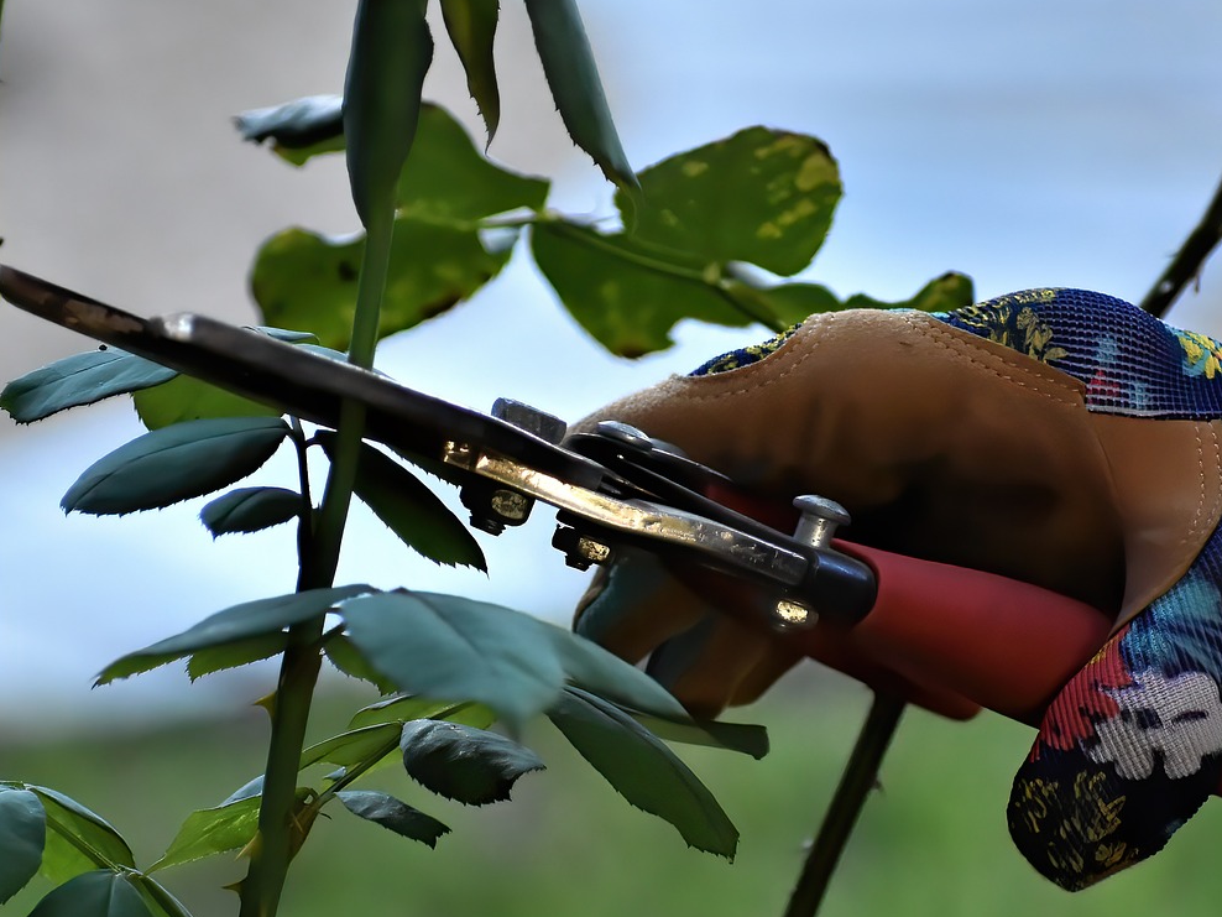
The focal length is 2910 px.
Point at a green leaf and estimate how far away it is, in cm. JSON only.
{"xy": [698, 240], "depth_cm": 46.6}
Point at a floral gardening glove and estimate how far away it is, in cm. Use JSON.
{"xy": [1206, 546], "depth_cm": 39.2}
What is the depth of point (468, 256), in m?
0.48
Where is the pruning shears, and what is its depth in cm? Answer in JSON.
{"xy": [746, 553], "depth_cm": 37.9}
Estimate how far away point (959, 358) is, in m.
0.40
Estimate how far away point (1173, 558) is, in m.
0.39
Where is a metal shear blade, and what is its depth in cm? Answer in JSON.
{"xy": [475, 447], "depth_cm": 36.4}
